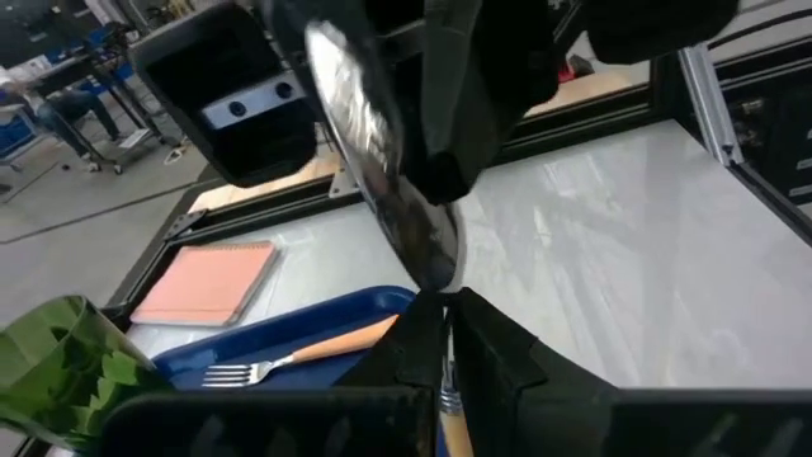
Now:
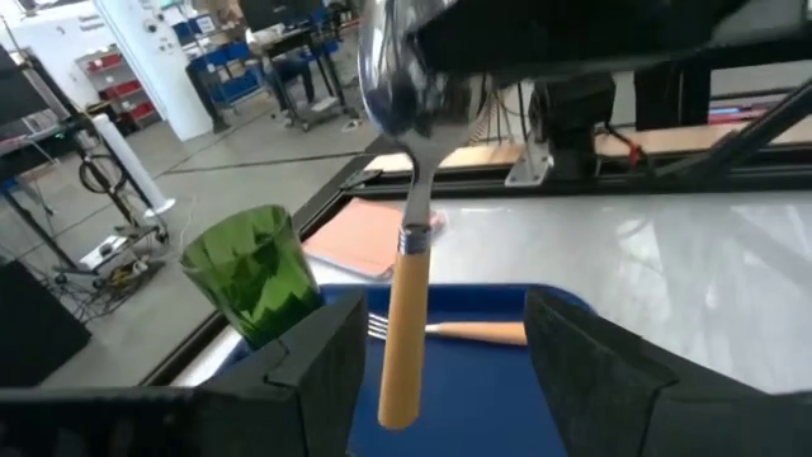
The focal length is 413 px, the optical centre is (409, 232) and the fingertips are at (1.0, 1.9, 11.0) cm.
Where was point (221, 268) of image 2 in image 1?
[11, 392]
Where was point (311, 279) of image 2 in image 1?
[140, 359]
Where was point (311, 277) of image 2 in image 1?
[139, 357]
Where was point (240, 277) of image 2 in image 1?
[42, 391]
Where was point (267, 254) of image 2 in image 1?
[74, 355]
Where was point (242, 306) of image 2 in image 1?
[61, 424]
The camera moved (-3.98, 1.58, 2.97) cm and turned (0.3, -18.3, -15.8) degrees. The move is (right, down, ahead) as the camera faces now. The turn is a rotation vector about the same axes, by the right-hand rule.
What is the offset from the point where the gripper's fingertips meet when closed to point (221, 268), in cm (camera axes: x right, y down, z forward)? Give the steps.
Same point in image 1: (11, 392)
Lens distortion: small
Without the rotation = (11, 392) rotated by (-0.3, 18.3, 15.8) degrees = (189, 286)
Disparity in x = 189 - 221 = -32 px
Pixels from centre = 189 - 409 = -220 px
Depth = (focal length × move right - pixels from centre × move ahead) / disparity = (413 × (-3.98) - (-220) × 2.97) / (-32) = (-1643.74 - (-653.4)) / (-32) = -990.34 / (-32) = 30.9 cm
Right of the camera ≈ -14.2 cm
Down from the camera ≈ 2.7 cm
Offset = (right, down, depth) - fingertips = (-14.2, 2.7, 30.9) - (1.0, 1.9, 11.0) = (-15.2, 0.8, 19.9) cm
Between the fingers? no
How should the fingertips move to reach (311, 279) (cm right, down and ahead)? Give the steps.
Same point in image 1: (140, 359)
Lens distortion: small, but the shift is too small to rely on once the turn is undone
Depth by eye ≈ 34.9 cm
Right of the camera = (x - centre x) × depth / focal length = (311 - 409) × 34.9 / 413 = -8.3 cm
Down from the camera = (y - centre y) × depth / focal length = (279 - 232) × 34.9 / 413 = 4.0 cm
Offset = (right, down, depth) - fingertips = (-8.3, 4.0, 34.9) - (1.0, 1.9, 11.0) = (-9.3, 2.1, 23.9) cm
Between the fingers? no
